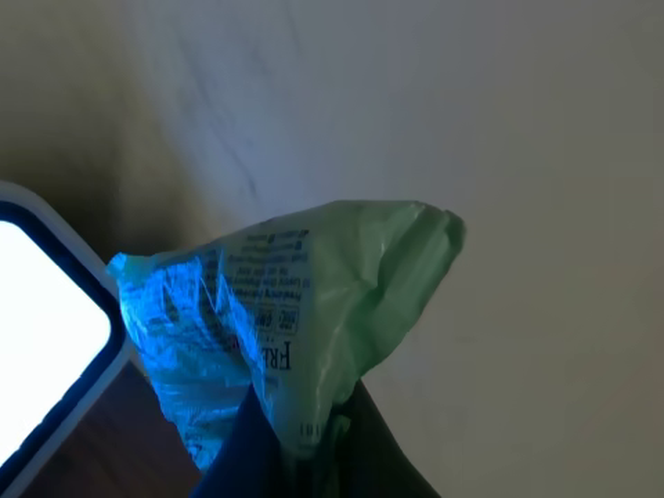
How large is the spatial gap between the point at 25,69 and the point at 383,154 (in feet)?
0.471

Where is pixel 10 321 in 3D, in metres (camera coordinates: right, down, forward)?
(-0.104, 0.024, 0.136)

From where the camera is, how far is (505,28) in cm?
13.7

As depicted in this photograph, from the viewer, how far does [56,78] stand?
165mm

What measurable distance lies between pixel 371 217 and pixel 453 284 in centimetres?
13.2

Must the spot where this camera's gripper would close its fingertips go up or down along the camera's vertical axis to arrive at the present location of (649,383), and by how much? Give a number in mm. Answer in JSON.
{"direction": "down", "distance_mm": 26}

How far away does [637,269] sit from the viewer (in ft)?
0.588

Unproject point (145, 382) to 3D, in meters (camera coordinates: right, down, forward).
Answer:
(-0.119, 0.086, 0.278)

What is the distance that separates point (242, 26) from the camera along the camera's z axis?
0.145 meters

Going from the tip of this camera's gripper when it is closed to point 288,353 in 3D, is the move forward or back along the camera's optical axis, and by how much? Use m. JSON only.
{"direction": "back", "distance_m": 0.023}

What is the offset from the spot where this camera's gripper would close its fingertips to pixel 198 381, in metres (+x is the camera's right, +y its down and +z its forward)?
(-0.024, -0.003, 0.010)

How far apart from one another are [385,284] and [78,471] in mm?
235

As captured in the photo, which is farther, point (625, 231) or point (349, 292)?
point (625, 231)

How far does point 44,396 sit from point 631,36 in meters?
0.213

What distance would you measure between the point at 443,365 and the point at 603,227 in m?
0.098

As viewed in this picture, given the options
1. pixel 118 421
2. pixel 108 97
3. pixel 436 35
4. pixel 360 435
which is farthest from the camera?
pixel 118 421

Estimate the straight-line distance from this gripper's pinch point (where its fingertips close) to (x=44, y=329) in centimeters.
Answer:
10.2

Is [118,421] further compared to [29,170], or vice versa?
[118,421]

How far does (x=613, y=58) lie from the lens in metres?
0.138

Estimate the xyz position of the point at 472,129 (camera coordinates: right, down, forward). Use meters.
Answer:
(0.047, -0.040, 0.156)

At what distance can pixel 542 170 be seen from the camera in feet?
0.529

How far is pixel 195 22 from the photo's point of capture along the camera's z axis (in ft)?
0.474

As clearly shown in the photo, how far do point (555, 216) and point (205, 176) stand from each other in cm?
13.6

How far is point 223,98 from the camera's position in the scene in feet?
0.527

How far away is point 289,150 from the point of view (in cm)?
17.0

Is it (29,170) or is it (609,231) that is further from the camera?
(29,170)

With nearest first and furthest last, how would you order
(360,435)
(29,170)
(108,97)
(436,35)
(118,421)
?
1. (360,435)
2. (436,35)
3. (108,97)
4. (29,170)
5. (118,421)
